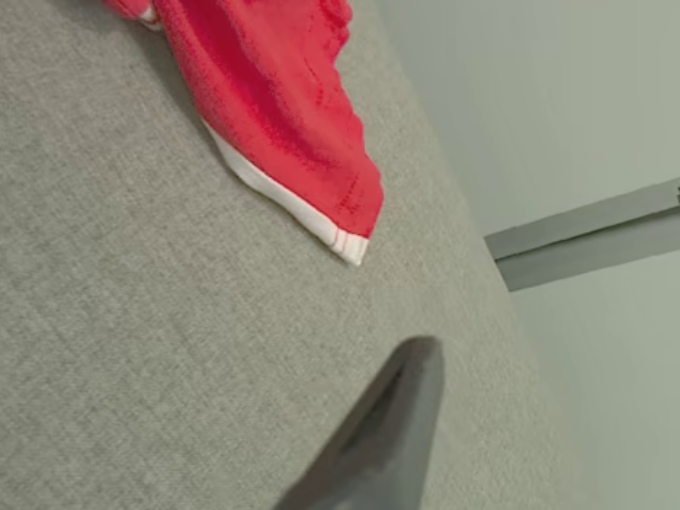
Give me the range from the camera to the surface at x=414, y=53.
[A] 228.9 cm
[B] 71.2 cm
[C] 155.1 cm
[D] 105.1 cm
[B] 71.2 cm
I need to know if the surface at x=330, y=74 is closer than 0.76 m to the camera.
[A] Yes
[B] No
[A] Yes
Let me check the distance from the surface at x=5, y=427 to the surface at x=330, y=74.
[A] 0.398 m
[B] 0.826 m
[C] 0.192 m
[C] 0.192 m
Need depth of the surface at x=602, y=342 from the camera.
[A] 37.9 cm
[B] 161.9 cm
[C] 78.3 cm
[C] 78.3 cm
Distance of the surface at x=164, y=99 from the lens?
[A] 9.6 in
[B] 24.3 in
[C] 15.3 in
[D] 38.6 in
[A] 9.6 in
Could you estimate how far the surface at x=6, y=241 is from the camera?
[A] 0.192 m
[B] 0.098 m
[A] 0.192 m
